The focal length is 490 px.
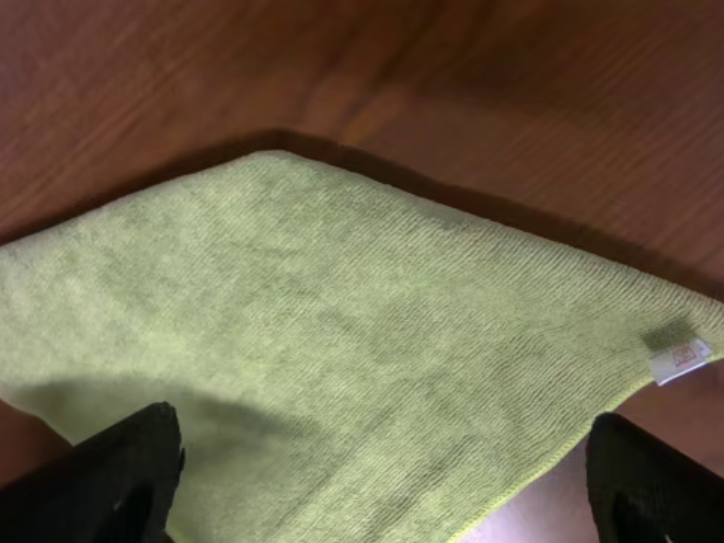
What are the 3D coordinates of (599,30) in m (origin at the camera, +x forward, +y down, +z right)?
(0.218, -0.111, 0.109)

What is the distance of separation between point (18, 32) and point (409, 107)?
0.21m

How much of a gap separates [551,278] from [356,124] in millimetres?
117

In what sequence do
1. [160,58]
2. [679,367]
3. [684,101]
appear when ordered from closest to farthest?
[679,367] → [684,101] → [160,58]

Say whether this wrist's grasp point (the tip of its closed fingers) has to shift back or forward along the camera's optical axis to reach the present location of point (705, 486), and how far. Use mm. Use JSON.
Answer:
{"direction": "back", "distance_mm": 31}

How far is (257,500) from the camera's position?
0.857 feet

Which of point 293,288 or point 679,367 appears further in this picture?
point 293,288

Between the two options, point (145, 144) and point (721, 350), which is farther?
point (145, 144)

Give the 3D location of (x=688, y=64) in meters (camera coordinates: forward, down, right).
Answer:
(0.214, -0.094, 0.148)

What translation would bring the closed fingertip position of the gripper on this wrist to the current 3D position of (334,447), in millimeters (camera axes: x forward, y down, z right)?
(158, 56, -18)

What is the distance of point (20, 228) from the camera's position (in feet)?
0.89

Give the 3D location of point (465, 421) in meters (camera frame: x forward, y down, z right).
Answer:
(0.241, 0.075, 0.052)

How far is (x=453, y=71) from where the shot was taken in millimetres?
230

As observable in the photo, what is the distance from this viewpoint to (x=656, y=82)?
21.6cm

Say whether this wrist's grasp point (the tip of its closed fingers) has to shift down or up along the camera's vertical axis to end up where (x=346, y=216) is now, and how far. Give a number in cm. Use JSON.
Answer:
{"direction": "up", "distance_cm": 6.0}

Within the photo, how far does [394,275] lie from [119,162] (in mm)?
155

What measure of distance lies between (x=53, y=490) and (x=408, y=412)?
0.644 ft

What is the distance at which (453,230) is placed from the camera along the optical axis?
21.4 cm

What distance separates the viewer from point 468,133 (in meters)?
0.23

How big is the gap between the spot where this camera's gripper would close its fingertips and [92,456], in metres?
0.05

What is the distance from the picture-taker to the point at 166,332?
0.26 meters

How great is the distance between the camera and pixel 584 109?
22.2 cm

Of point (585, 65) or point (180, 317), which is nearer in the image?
point (585, 65)

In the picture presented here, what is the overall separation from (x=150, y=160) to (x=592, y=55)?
0.730 ft

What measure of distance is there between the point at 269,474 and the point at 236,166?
0.16 meters

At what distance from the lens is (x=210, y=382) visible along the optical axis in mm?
260

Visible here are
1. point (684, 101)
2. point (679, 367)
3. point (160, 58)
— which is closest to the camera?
point (679, 367)
